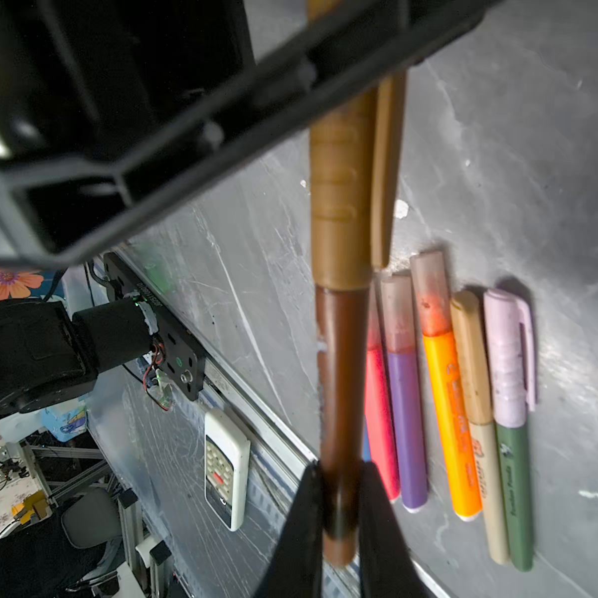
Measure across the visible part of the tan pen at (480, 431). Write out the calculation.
True span ≈ 14.0 cm
Edges: (463, 290), (496, 562)
Apparent span = √((496 - 463)² + (562 - 290)²) = 274 px
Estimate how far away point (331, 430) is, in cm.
7.9
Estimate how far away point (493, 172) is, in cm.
13.7
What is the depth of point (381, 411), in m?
0.19
